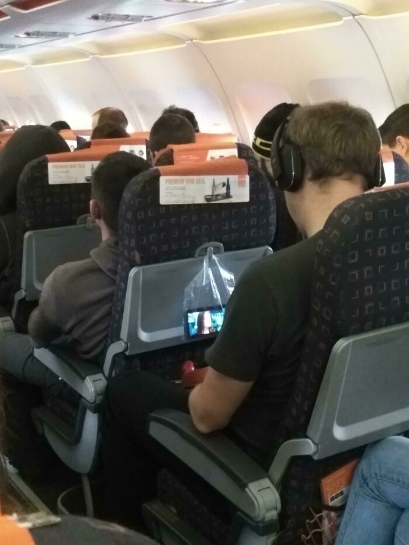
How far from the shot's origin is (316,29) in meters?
5.69

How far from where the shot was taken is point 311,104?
1818 millimetres

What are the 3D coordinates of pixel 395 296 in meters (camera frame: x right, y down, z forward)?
(0.45, 0.06, 1.60)

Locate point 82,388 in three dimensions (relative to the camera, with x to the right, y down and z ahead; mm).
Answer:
(-413, 394, 2309)

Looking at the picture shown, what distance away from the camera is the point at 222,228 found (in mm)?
2297

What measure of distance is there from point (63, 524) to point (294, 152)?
117cm

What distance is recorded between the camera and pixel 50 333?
2406mm

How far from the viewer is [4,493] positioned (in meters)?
0.76

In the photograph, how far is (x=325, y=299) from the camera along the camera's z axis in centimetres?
150

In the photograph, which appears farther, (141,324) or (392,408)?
(141,324)

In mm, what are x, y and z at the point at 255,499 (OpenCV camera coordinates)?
(119, 527, 1585)

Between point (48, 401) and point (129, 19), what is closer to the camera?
point (48, 401)

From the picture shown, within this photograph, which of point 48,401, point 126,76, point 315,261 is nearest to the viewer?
point 315,261

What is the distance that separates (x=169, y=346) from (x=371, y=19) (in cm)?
373

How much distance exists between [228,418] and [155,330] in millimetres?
579

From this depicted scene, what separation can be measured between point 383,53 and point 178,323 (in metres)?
3.80

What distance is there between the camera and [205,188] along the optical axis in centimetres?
222

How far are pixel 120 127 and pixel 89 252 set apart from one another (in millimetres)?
2092

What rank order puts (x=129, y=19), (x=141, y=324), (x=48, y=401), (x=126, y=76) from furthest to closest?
(x=126, y=76) → (x=129, y=19) → (x=48, y=401) → (x=141, y=324)

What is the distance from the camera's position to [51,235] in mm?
2840

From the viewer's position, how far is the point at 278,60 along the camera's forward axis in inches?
256

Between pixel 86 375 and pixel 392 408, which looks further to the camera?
pixel 86 375

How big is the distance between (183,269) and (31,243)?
875 mm
